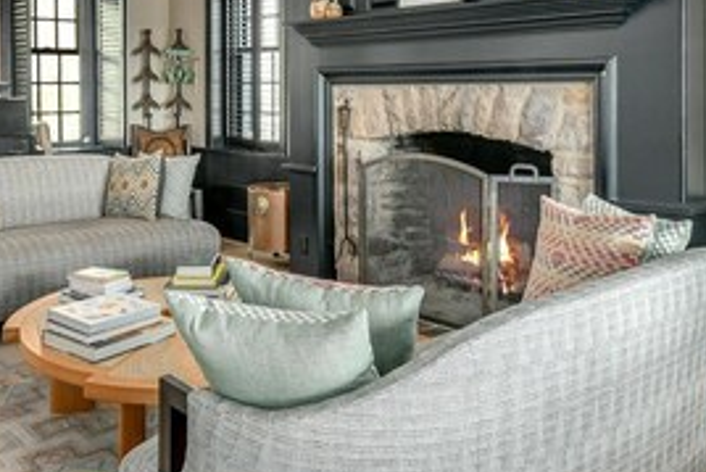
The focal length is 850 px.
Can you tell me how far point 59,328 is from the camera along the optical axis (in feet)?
9.10

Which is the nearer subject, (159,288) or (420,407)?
(420,407)

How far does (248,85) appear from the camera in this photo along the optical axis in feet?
23.2

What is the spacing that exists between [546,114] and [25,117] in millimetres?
4066

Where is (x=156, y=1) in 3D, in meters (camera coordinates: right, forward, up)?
(-1.80, 7.49, 2.15)

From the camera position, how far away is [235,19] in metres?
7.09

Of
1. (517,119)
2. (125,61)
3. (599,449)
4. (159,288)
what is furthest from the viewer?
(125,61)

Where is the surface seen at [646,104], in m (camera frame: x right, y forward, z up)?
(1.27, 3.97, 0.59)

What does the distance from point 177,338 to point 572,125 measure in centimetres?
232

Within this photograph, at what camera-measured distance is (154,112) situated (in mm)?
7482

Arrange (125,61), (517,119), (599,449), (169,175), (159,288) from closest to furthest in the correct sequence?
1. (599,449)
2. (159,288)
3. (517,119)
4. (169,175)
5. (125,61)

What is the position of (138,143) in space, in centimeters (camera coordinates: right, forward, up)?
(-188, 718, 81)

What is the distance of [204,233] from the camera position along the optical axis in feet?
16.8

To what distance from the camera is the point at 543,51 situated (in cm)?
431

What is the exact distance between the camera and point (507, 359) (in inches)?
64.0

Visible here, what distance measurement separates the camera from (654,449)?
6.94 ft

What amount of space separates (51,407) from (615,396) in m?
2.19

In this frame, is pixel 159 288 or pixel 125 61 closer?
pixel 159 288

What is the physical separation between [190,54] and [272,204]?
6.28 feet

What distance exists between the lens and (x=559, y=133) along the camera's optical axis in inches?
169

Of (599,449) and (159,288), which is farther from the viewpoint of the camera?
(159,288)

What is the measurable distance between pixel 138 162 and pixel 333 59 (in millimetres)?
1394

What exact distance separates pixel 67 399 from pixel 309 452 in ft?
6.55
